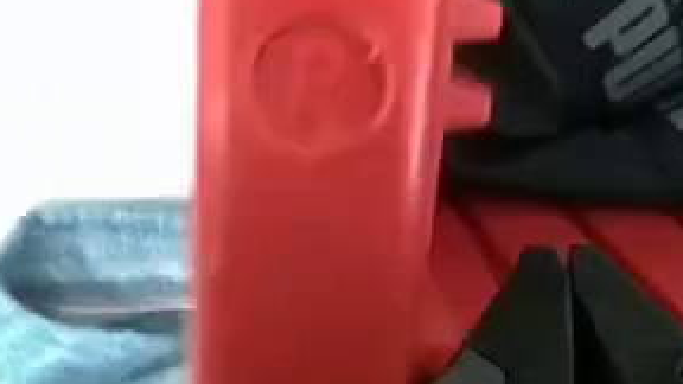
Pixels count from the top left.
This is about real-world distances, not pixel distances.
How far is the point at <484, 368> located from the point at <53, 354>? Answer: 9 inches
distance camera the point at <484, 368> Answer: 3 inches
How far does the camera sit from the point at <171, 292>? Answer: 11 inches
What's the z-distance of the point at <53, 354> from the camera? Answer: 11 inches
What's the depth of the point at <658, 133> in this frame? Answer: 9 inches
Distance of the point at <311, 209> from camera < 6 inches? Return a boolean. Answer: true
